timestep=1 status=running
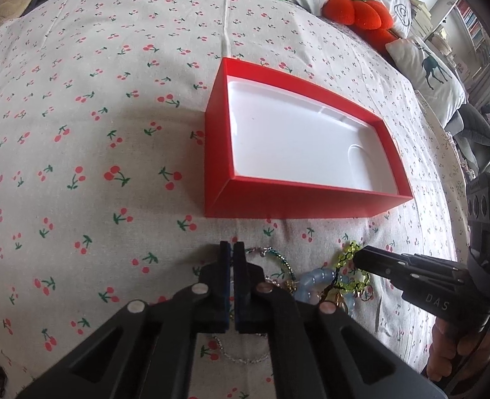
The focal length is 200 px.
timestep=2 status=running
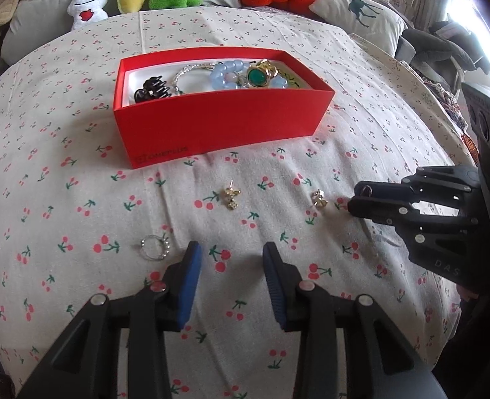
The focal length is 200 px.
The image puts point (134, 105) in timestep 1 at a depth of one hundred thirty-one millimetres.
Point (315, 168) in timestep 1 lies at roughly one hundred thirty-two millimetres from the camera.
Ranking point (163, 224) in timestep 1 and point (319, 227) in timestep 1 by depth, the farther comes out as point (319, 227) in timestep 1.
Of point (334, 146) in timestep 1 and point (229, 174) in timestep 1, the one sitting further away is point (334, 146) in timestep 1.
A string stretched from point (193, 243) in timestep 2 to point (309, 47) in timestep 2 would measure four hundred eighty-six millimetres.
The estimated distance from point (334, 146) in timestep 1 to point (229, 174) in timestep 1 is one hundred seven millimetres.
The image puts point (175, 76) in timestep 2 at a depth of one hundred forty-eight millimetres.
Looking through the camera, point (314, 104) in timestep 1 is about one hundred forty-nine millimetres away.
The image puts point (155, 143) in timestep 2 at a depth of one hundred twenty-nine millimetres.
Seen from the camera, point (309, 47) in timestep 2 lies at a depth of three hundred sixty-one millimetres.
